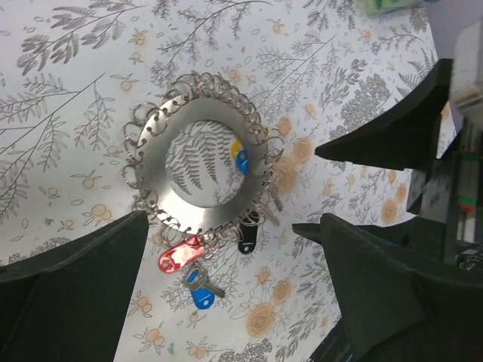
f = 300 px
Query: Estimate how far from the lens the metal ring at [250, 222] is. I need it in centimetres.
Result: 31.7 cm
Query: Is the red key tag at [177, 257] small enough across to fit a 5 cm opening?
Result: yes
